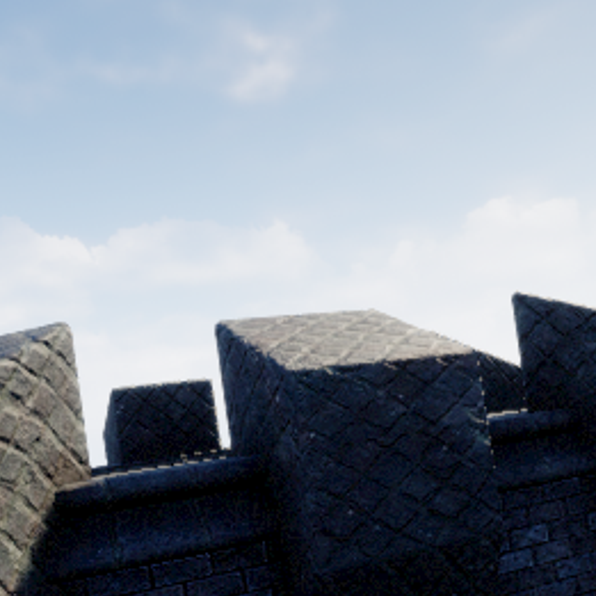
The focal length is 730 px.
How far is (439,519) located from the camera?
14.2 feet

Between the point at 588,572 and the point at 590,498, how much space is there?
1.84ft

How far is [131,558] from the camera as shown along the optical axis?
3.98 meters

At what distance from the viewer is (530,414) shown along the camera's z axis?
18.1 ft

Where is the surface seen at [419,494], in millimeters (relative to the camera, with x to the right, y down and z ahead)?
(742, 1227, 4315)

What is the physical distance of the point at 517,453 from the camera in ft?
17.5

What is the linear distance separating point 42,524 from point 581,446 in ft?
13.1

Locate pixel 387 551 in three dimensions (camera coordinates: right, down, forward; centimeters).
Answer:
(53, 153, 415)

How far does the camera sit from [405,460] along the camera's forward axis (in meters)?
4.33

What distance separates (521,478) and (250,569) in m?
2.13

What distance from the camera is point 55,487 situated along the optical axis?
4043mm

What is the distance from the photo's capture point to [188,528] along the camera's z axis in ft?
13.8

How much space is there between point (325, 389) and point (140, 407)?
577 centimetres

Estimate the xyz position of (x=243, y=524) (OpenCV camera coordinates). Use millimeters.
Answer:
(-335, 1416, 4316)

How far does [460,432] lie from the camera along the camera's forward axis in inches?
178

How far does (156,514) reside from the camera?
423 centimetres
